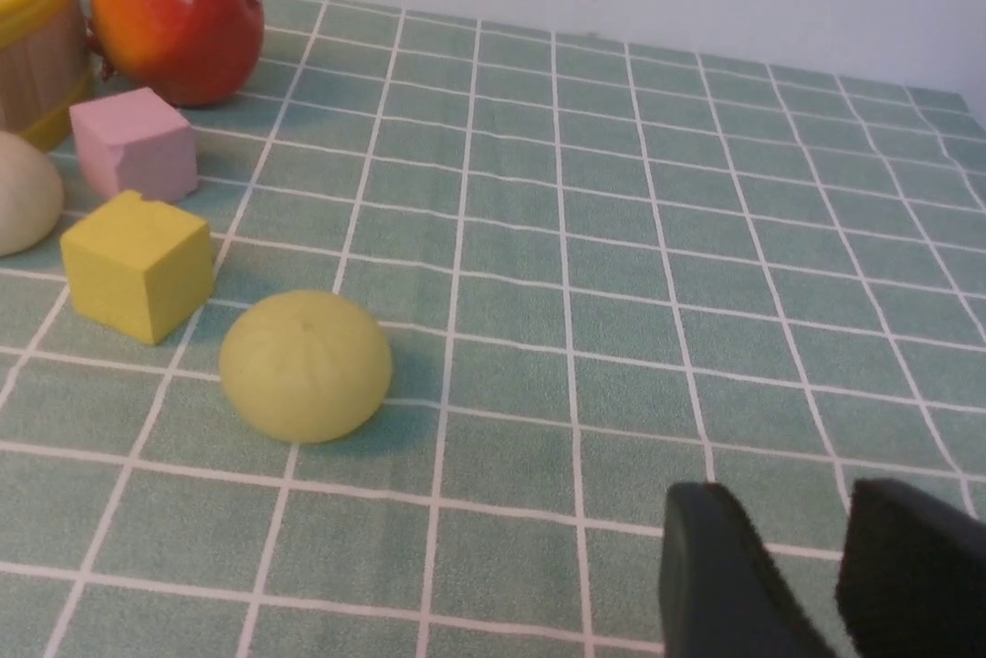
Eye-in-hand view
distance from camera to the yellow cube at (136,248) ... 11.1 inches
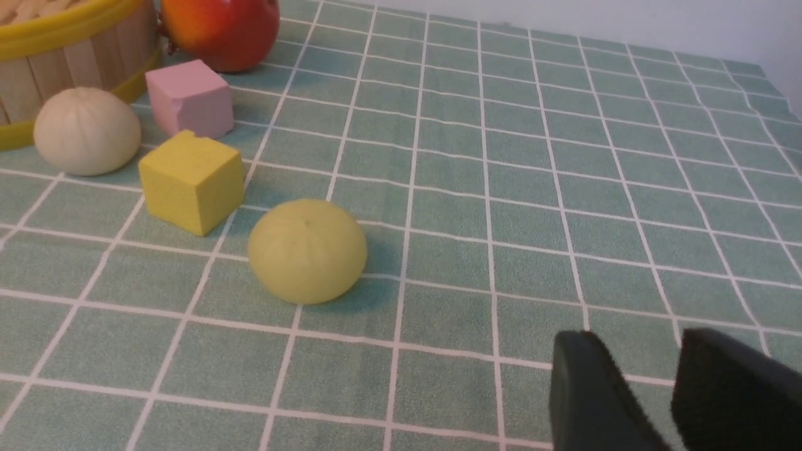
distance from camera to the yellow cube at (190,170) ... 11.0 inches
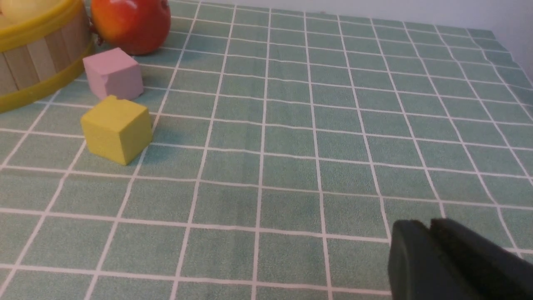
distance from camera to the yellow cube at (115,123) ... 11.0 inches
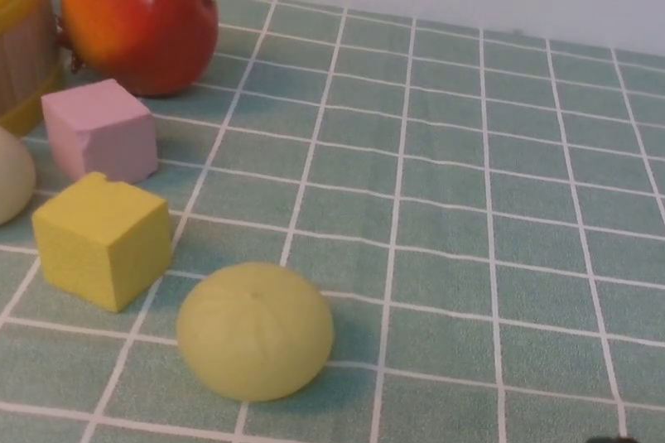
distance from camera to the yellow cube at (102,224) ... 11.1 inches
